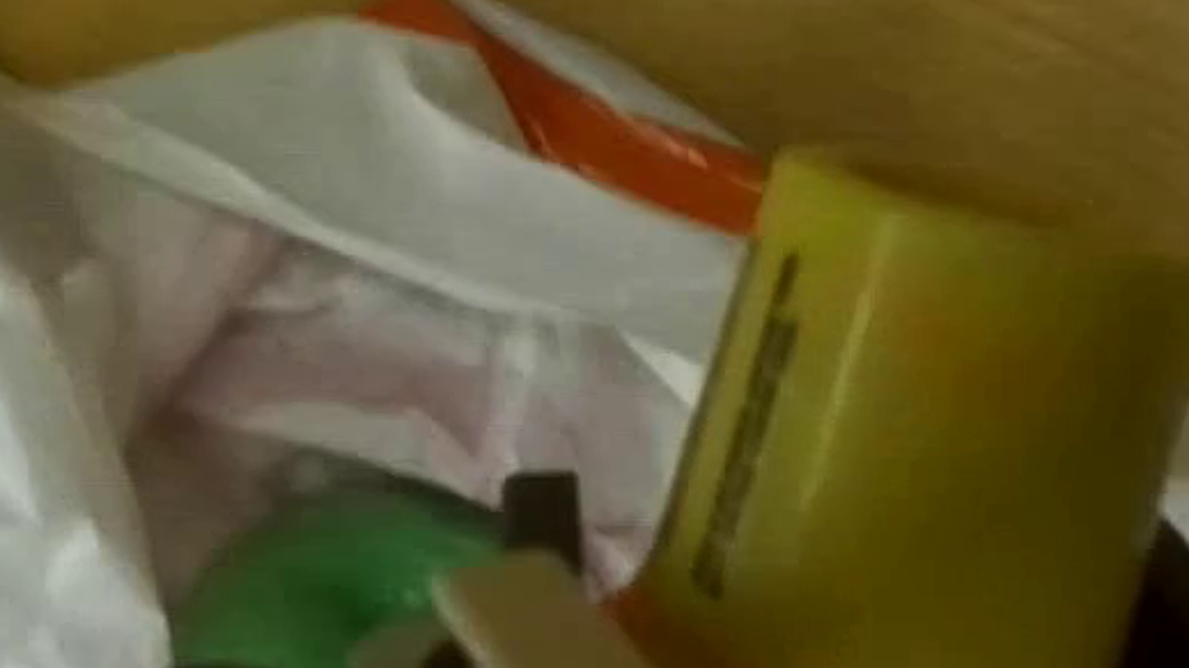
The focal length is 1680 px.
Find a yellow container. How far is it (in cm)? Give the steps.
Pixel: (942, 515)
Edge pixels: (671, 489), (1129, 626)
Apparent size = sqrt((1129 - 671)^2 + (626 - 489)^2) = 478 px
Actual size ≈ 3.9 cm
Distance = focal length * actual size / apparent size = 1680 * 3.9 / 478 = 13.7 cm
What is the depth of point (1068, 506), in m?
0.132
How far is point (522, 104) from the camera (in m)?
0.270
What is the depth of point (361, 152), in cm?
25.2
